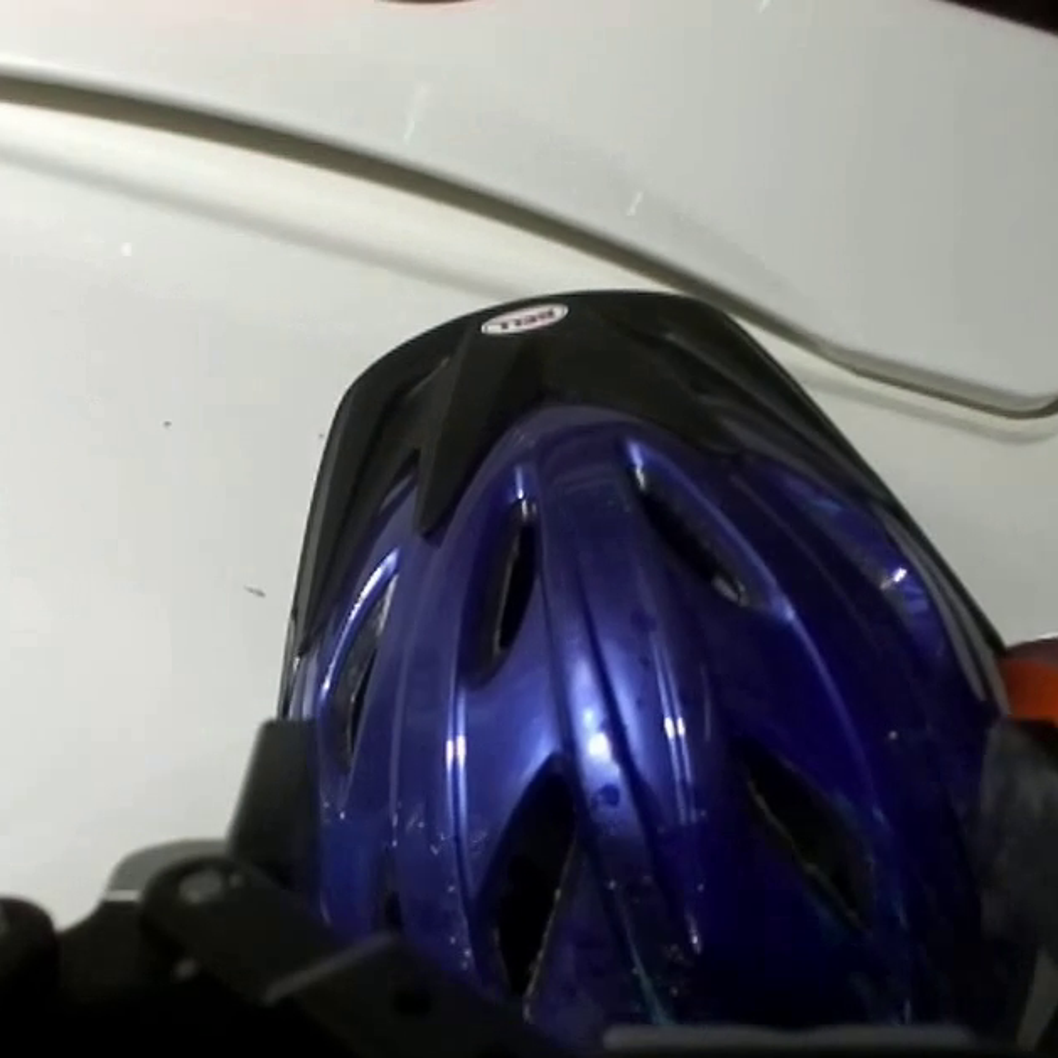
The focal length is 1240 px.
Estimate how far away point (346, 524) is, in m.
0.36
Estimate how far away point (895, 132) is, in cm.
39.7
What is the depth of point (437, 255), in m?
0.39
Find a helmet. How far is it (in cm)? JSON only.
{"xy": [642, 684], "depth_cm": 27.2}
